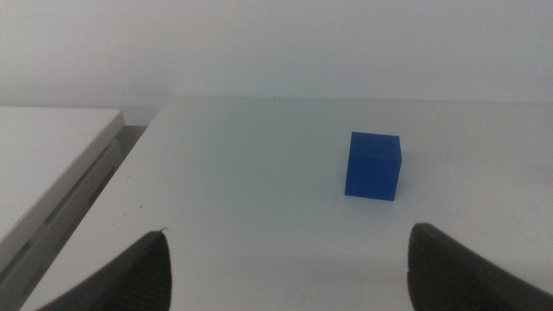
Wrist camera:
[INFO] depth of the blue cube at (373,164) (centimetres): 38.2
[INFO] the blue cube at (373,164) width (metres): 0.048
